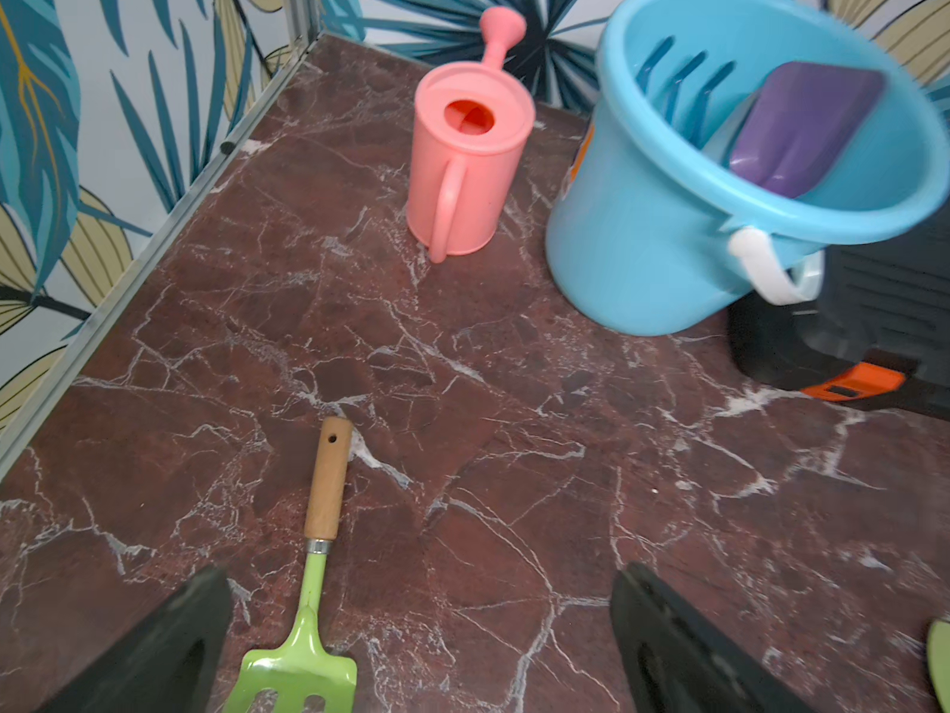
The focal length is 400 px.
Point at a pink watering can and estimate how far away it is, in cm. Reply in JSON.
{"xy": [474, 104], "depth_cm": 31.7}
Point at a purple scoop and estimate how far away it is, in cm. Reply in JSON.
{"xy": [816, 102], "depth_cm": 24.5}
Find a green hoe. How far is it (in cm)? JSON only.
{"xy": [295, 669], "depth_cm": 26.2}
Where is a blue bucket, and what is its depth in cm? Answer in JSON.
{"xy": [661, 241], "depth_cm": 26.1}
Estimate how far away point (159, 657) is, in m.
0.070
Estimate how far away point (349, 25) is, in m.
0.533
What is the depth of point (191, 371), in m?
0.344
